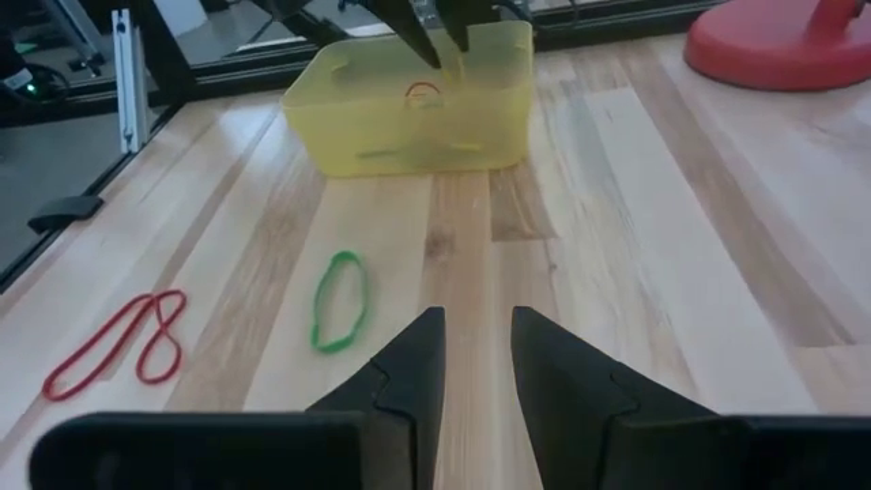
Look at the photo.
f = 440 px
up-down alignment to the yellow translucent bin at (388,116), tool frame	3.2 centimeters up
required lateral move for the yellow translucent bin	left
the yellow translucent bin distance from lens	31.5 centimeters
